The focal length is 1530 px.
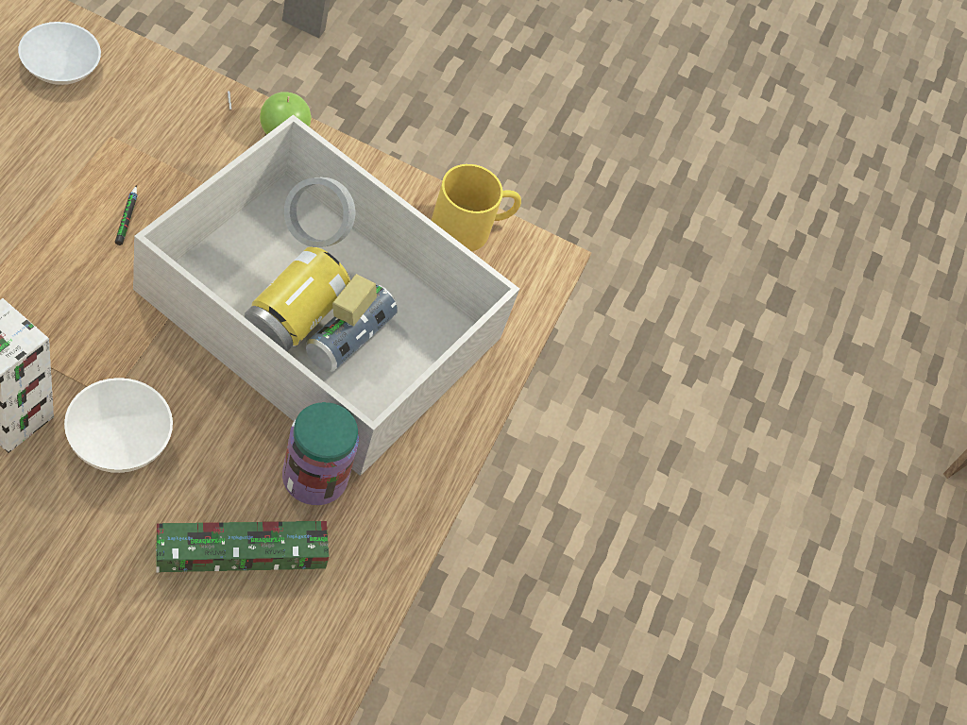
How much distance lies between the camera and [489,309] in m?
2.071

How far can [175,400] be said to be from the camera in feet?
6.429

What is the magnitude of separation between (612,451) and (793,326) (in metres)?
0.566

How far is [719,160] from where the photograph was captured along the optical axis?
11.792ft

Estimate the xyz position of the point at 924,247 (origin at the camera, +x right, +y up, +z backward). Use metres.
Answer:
(1.034, 0.269, -3.579)

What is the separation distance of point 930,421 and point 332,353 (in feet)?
5.810

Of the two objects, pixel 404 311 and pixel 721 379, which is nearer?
pixel 404 311

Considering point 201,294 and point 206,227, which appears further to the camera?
point 206,227

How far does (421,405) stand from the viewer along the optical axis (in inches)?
78.02

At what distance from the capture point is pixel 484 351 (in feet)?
6.845

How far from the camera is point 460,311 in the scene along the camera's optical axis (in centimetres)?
211.8

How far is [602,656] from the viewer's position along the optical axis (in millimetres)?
2859

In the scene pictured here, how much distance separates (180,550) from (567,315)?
1578 mm

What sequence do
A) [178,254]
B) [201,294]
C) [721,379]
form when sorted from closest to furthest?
[201,294]
[178,254]
[721,379]

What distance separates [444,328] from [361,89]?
59.72 inches

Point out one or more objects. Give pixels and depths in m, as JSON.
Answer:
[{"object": "mug", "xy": [472, 196], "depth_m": 2.202}, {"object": "bowl", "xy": [59, 52], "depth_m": 2.219}]

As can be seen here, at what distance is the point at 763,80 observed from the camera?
3767mm

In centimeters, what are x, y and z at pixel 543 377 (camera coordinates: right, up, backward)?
(12.4, -3.0, -316.6)
